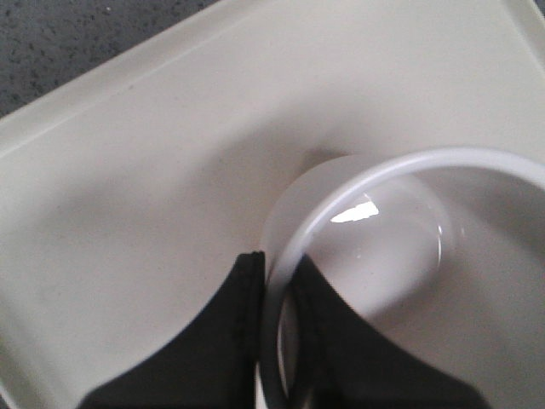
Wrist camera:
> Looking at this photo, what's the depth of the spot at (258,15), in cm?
about 20 centimetres
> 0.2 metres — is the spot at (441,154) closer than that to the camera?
yes
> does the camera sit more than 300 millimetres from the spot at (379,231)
no
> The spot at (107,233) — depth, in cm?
about 18 centimetres
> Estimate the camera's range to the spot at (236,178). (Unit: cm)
about 20 centimetres
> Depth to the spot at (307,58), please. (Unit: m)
about 0.21 metres
